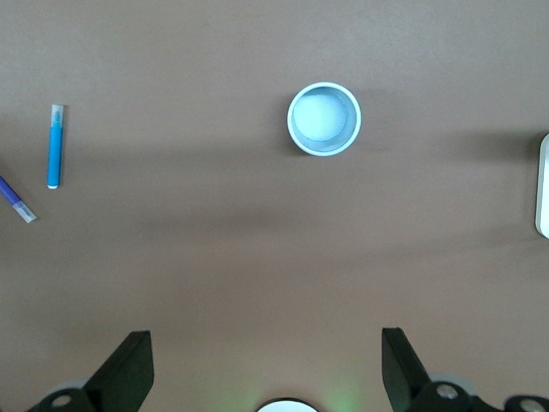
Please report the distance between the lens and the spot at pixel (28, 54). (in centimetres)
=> Close to 57.9 centimetres.
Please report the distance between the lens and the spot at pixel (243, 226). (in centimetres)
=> Close to 62.6 centimetres.
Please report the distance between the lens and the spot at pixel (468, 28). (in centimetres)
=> Close to 51.1 centimetres.
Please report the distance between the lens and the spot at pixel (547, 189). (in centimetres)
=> Close to 55.0 centimetres.
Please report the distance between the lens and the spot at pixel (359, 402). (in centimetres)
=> Close to 70.4 centimetres.
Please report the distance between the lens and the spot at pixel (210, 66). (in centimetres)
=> Close to 56.0 centimetres.
